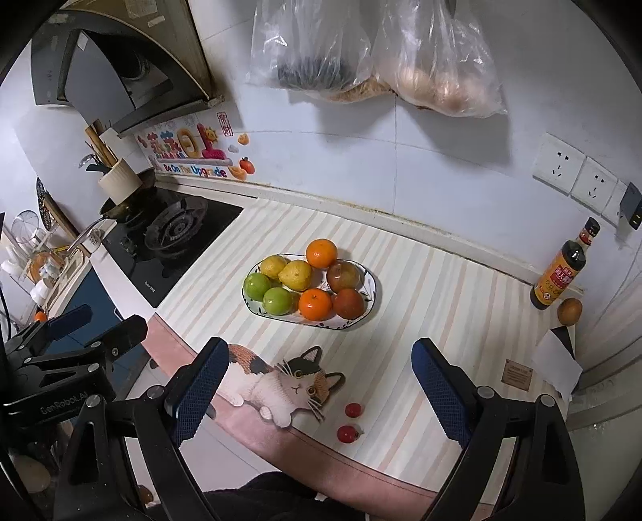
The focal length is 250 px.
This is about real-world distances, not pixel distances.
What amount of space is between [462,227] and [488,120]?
25.0 cm

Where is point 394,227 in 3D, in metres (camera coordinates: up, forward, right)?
(0.108, 0.567, 0.180)

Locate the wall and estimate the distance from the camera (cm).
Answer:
[441, 152], 36.8 cm

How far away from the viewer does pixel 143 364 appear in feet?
4.096

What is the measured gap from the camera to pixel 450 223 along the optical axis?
479 mm

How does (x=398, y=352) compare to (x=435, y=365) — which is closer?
(x=435, y=365)

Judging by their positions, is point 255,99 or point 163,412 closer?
point 163,412

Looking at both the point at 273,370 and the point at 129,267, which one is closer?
the point at 273,370

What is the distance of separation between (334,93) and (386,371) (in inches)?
19.02

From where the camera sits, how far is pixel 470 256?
0.495m

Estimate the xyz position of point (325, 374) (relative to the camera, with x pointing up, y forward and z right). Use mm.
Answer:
(-180, 412, 11)

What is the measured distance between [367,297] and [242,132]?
53.1cm

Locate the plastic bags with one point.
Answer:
(378,52)

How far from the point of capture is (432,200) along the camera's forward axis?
46.1 cm

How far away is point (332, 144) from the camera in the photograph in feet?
1.586

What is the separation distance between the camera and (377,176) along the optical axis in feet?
1.619

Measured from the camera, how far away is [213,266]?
0.607 m

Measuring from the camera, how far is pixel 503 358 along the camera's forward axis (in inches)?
14.16

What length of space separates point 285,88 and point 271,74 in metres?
0.035
